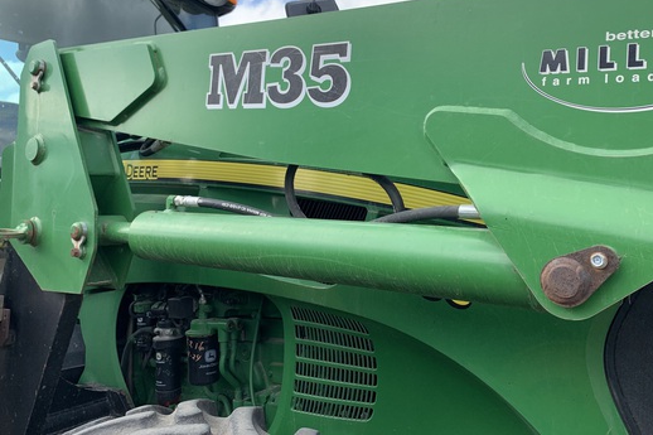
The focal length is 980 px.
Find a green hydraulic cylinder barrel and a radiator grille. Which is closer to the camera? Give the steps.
Green hydraulic cylinder barrel: at (332, 252), depth ≈ 208.1 cm
Radiator grille: at (333, 366), depth ≈ 248.0 cm
Depths: 208.1 < 248.0
Answer: green hydraulic cylinder barrel
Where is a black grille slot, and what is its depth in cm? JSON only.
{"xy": [332, 209], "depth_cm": 253.7}
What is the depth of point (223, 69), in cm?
230.2
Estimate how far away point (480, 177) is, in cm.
197.9
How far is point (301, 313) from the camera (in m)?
2.520
